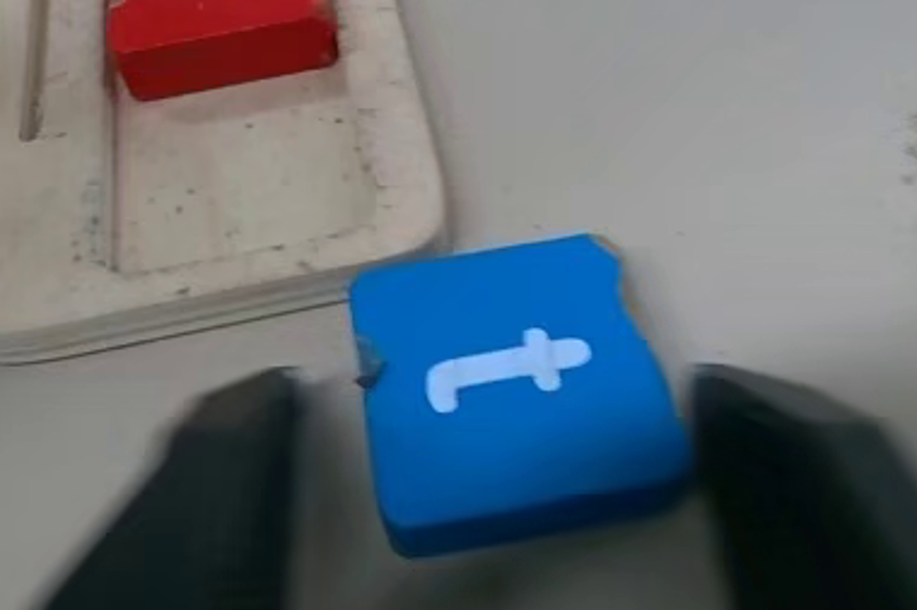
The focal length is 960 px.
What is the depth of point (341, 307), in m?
0.109
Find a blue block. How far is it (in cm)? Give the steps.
Pixel: (520, 399)
Edge pixels: (366, 418), (659, 369)
Apparent span = sqrt((659 - 366)^2 + (418 - 369)^2) = 297 px
True span ≈ 2.9 cm
Depth = focal length * true span / apparent span = 960 * 2.9 / 297 = 9.4 cm
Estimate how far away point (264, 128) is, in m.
0.123
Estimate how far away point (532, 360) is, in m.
0.095
